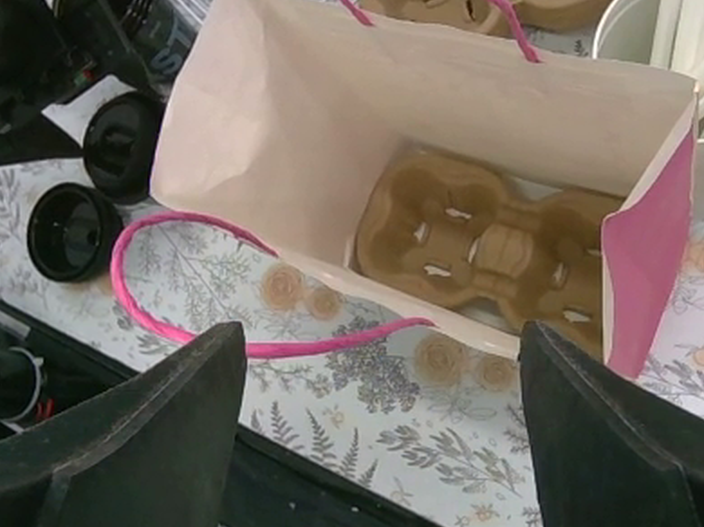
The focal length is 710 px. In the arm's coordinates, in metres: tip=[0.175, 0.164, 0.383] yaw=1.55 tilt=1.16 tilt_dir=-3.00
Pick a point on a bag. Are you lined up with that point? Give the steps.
Bag: pixel (300, 96)
Spot straight below the gripper: (574, 406)
Error right in the image ~ -0.114 m
Error up in the image ~ 0.159 m
Image right, in the arm's axes = (cos(yaw), sin(yaw)) = (cos(1.55), sin(1.55)) = (0.021, 1.000)
Image up, in the arm's axes = (-sin(yaw), cos(yaw)) = (-1.000, 0.021)
Move = error right * image right + error up * image up = -0.114 * (0.021, 1.000) + 0.159 * (-1.000, 0.021) = (-0.161, -0.111) m
New position = tip + move = (0.175, 0.164) + (-0.161, -0.111) = (0.014, 0.053) m
Distance to move = sqrt((-0.161)**2 + (-0.111)**2) = 0.196 m
Lined up (within 0.02 m)? 0.196 >= 0.02, so no
